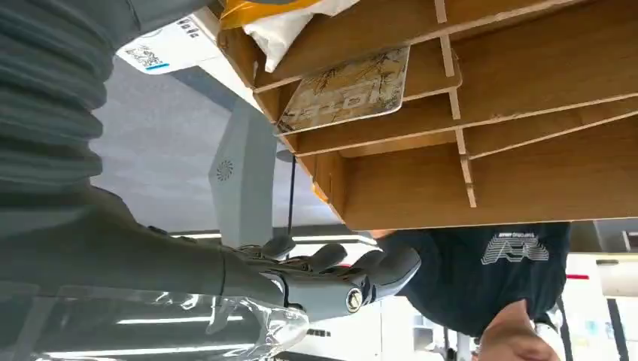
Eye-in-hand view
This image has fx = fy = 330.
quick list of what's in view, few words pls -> robot hand, brown divider box, printed card, packets, person
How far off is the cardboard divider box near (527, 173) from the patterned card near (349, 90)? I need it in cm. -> 15.1cm
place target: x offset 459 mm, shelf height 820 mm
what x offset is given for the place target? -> 459 mm
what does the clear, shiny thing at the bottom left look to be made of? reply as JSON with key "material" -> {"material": "clear plastic"}
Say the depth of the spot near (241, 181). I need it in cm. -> 127.8cm
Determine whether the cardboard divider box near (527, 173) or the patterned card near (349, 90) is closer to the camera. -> the patterned card
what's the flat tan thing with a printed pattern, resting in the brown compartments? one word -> card
